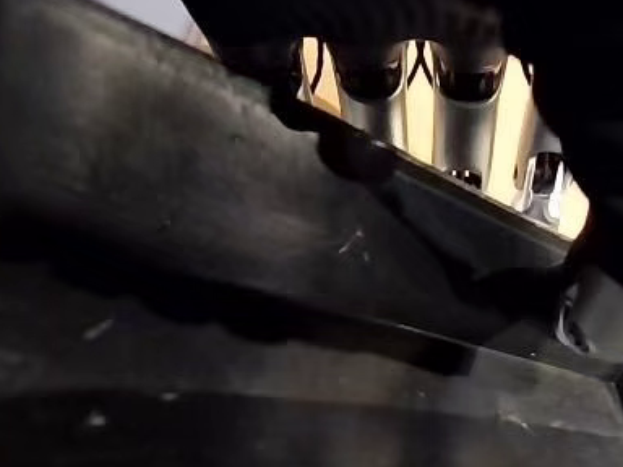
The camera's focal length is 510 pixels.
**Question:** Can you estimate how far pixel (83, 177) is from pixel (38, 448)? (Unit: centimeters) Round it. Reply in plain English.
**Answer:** The Euclidean distance from pixel (38, 448) to pixel (83, 177) measures 5 centimeters.

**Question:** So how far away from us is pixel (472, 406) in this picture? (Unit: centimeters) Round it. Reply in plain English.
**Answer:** The distance between the lens and pixel (472, 406) is 12 centimeters.

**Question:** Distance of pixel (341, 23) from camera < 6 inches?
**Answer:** Yep

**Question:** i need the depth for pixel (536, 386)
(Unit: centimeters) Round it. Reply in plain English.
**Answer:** Pixel (536, 386) sits 13 centimeters from the camera.

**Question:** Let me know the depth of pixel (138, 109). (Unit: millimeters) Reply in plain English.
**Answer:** Seen from the camera, pixel (138, 109) lies at a depth of 108 millimeters.

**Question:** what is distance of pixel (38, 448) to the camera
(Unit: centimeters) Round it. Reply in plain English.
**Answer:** Pixel (38, 448) appears at a camera distance of 9 centimeters.

